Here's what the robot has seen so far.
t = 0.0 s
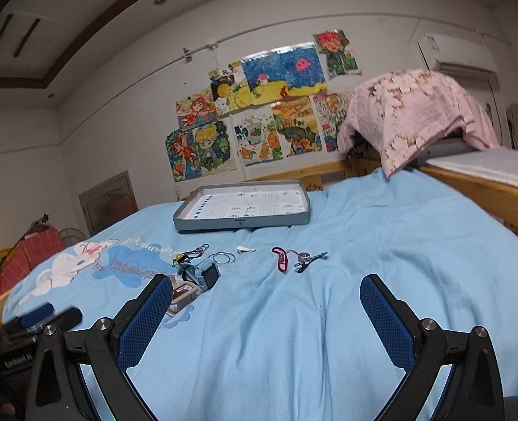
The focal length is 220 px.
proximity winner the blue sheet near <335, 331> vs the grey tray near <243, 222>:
blue sheet
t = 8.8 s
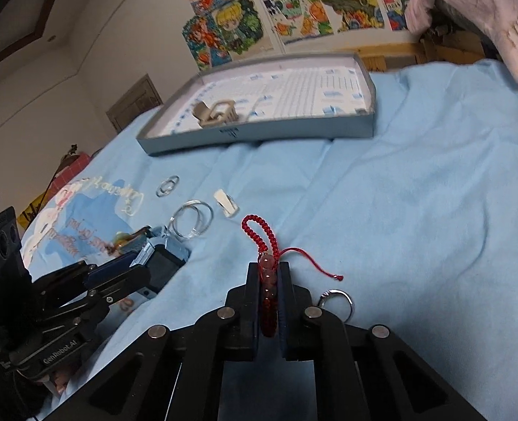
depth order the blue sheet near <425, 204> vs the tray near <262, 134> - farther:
tray
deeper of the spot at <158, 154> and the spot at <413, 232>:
spot at <158, 154>
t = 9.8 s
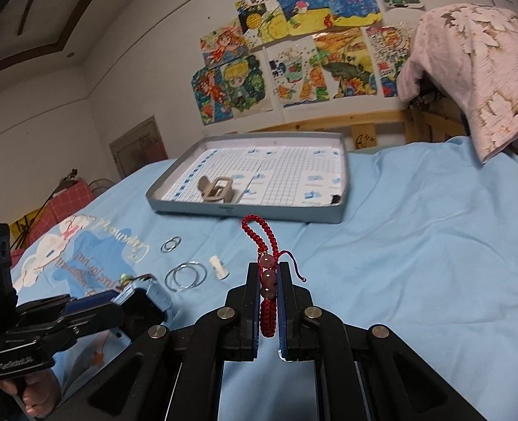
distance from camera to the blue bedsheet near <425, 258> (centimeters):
14.5
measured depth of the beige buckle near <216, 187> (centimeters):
36.0
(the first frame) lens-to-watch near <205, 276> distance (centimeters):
33.8
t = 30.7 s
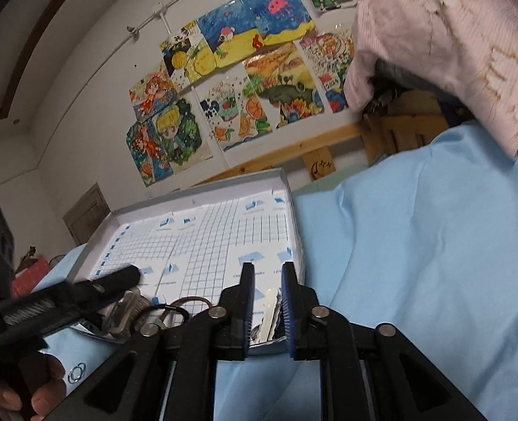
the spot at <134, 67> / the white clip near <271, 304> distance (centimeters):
139.7
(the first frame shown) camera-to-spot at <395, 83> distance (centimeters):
54.1
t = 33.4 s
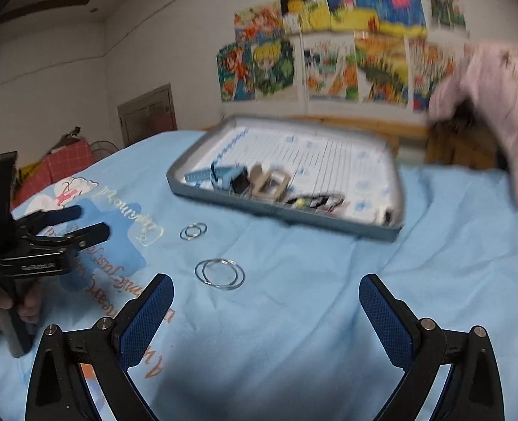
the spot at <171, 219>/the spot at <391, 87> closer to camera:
spot at <171, 219>
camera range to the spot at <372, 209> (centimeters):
29.4
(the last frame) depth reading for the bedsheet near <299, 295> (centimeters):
19.5
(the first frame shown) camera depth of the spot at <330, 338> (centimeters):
17.9
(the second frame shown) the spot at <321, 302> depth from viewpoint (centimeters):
10.4
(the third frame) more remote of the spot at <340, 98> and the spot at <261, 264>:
spot at <340, 98>
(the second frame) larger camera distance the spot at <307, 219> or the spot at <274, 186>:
spot at <274, 186>
